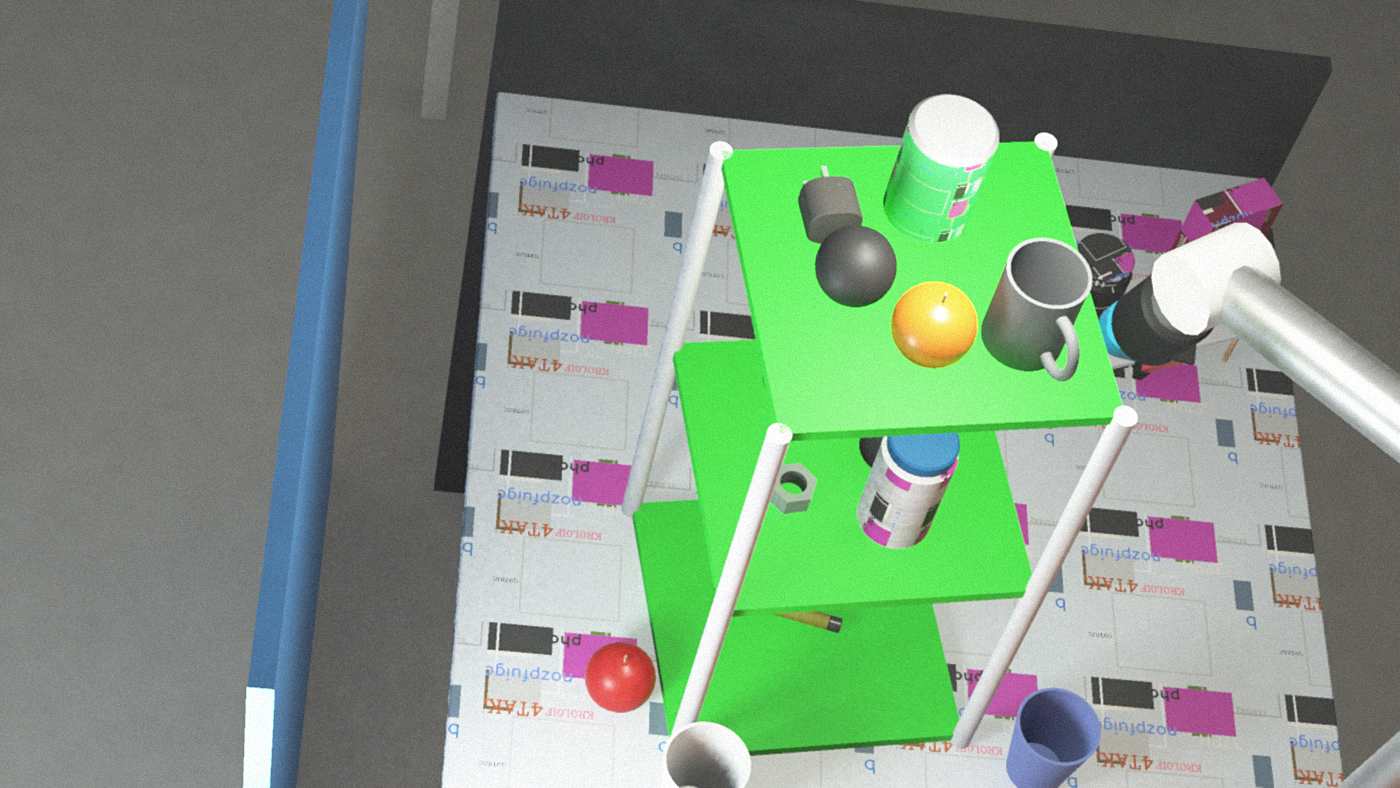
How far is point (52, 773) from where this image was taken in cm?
336.9

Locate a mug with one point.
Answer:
[1038, 308]

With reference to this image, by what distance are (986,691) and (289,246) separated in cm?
167.2

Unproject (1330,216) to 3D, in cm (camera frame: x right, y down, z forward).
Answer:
(98.5, -27.7, 421.8)

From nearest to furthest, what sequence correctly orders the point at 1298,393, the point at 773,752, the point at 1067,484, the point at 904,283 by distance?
the point at 904,283 < the point at 773,752 < the point at 1067,484 < the point at 1298,393

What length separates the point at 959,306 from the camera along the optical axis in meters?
2.122

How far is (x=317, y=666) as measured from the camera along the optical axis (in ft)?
11.513

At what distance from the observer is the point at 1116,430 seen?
7.109ft

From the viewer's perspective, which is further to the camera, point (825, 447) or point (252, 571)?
point (252, 571)

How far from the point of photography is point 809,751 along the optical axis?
8.526 feet

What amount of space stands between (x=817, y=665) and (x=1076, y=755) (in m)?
0.264

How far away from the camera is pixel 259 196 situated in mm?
3921

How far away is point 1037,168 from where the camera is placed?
229.7 centimetres

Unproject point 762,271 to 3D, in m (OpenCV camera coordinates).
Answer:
(0.051, -0.099, 2.190)

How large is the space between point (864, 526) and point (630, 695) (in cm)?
31.4

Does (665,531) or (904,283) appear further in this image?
(665,531)

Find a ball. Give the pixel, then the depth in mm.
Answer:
[855, 266], 2132 mm

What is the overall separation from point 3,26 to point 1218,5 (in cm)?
193.7

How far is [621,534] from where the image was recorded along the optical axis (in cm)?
270.4
